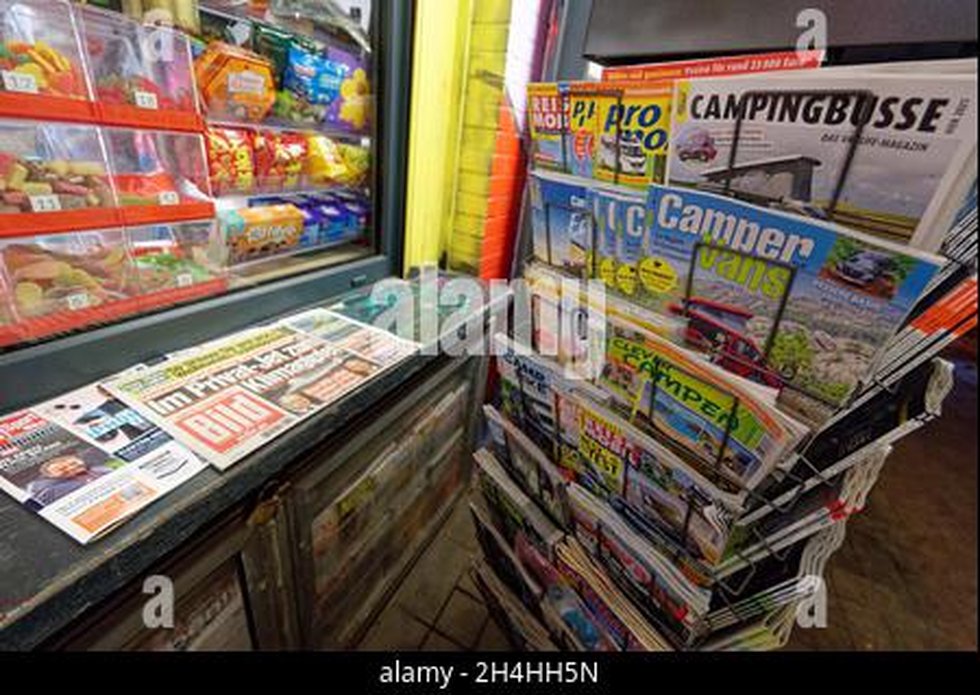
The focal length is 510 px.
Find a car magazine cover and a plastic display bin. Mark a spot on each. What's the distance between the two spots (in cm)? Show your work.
Car magazine cover: at (780, 293), depth ≈ 45.7 cm
Plastic display bin: at (157, 175), depth ≈ 68.6 cm
Difference across the image ≈ 72.6 cm
Depth difference = 68.6 − 45.7 = 22.9 cm
Straight-line distance = √(difference across the image² + depth difference²) = √(72.6² + 22.9²) = 76.1 cm
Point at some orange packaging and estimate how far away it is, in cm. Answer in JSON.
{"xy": [236, 83], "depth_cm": 74.5}
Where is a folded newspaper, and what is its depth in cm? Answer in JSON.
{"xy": [242, 388], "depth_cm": 66.5}
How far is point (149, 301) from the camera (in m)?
0.69
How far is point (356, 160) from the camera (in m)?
0.99
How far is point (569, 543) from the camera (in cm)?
76.9
